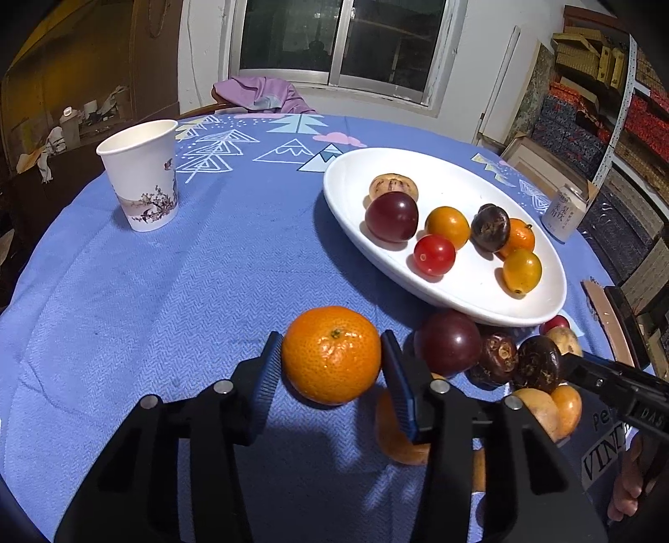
> is the spot at pixel 498,326 further away than 0.2 meters from cam
no
> Tell me the distance between the camera and the spot at pixel 496,465.
0.046 meters
> Looking at this photo, what's the depth of the spot at pixel 434,287?
0.130 meters
> How far into the scene is the spot at pixel 297,441, counting from the camera?
0.103 meters
> Is the spot at pixel 512,120 or is the spot at pixel 156,340 the farther one from the camera?
the spot at pixel 512,120
